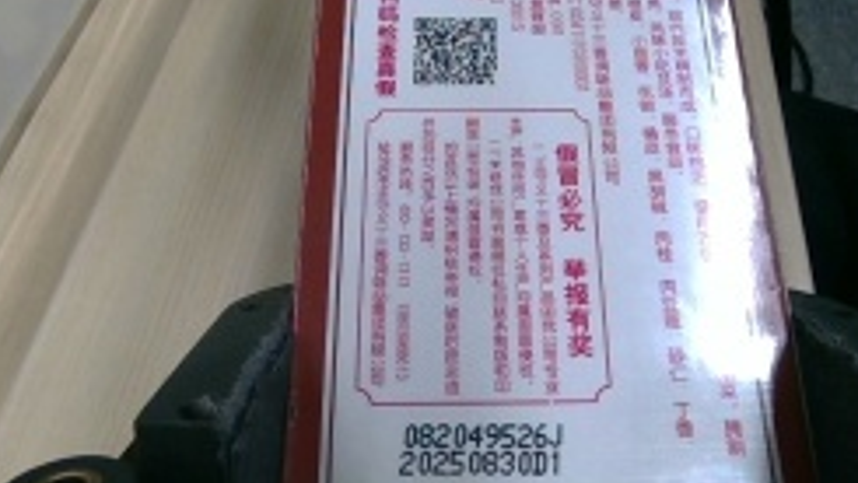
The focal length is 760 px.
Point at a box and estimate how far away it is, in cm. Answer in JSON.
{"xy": [548, 418], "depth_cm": 8.0}
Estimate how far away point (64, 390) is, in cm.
17.5
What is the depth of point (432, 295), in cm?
8.5
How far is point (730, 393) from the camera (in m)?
0.082
